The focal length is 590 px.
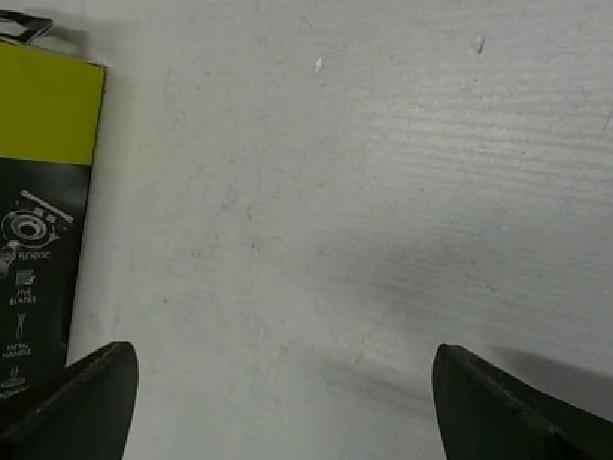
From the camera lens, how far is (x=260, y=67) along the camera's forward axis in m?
0.213

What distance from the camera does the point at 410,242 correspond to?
0.181m

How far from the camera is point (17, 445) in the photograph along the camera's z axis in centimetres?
8.1

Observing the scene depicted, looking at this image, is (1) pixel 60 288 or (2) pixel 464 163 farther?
(1) pixel 60 288

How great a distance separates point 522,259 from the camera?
163 millimetres

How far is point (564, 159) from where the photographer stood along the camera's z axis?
0.157 metres

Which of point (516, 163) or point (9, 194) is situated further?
point (9, 194)

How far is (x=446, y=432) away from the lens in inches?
5.27

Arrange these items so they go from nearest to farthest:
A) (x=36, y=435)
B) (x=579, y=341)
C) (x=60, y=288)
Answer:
1. (x=36, y=435)
2. (x=579, y=341)
3. (x=60, y=288)

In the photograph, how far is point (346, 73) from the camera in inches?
7.62

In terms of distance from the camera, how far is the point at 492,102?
0.550 ft

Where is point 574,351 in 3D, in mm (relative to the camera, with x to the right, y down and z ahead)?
(71, 32, 155)

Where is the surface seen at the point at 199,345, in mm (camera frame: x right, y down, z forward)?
(-43, 46, 232)

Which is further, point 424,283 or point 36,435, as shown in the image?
point 424,283

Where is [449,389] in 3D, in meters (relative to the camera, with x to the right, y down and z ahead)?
(0.032, 0.036, 0.131)

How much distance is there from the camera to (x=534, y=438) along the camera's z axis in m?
0.086

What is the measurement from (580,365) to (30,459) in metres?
0.134

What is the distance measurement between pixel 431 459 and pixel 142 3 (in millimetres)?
208

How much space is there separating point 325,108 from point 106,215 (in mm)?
121

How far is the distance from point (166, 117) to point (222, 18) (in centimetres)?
4.5

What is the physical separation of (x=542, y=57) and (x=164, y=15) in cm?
14.9

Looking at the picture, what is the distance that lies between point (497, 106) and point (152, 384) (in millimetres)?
175

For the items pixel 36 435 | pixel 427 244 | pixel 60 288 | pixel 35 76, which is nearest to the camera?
pixel 36 435
